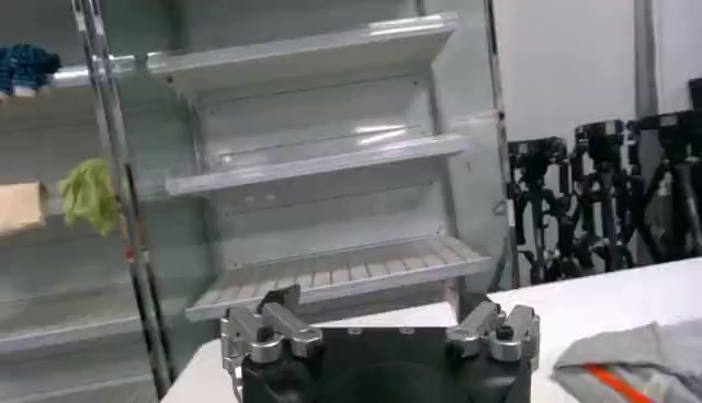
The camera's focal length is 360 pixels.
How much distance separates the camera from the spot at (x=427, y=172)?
It's roughly 1410 millimeters from the lens.
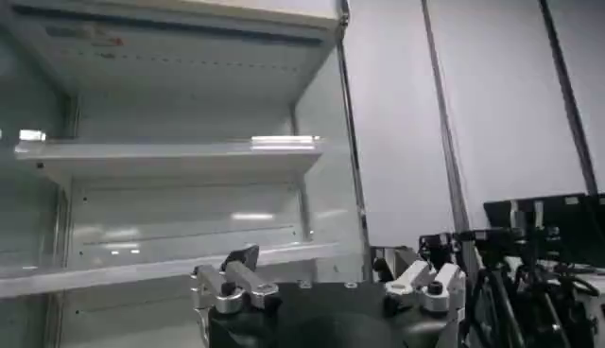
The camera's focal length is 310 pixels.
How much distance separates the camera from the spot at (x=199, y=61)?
It's roughly 1128 millimeters from the lens.
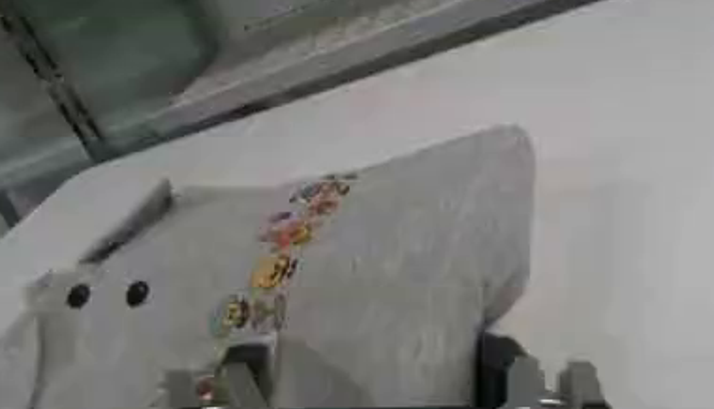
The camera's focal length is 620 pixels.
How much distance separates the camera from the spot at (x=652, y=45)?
It's roughly 359 millimeters from the lens.
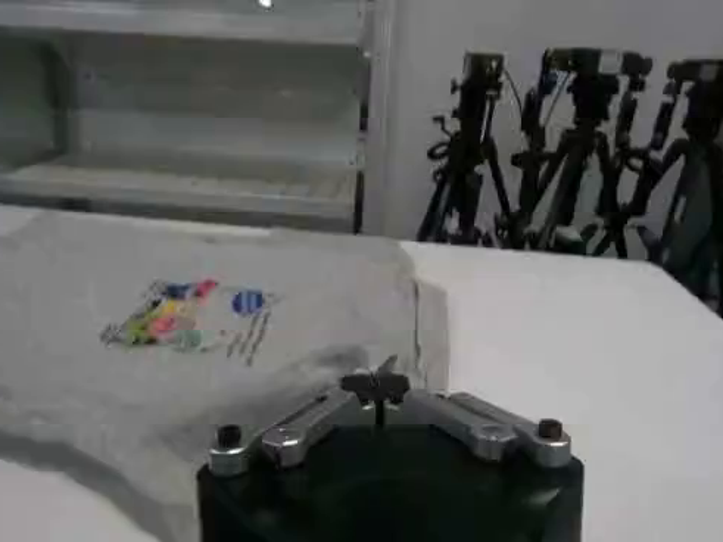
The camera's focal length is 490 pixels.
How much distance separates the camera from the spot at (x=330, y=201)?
It's roughly 1105 millimeters from the lens.
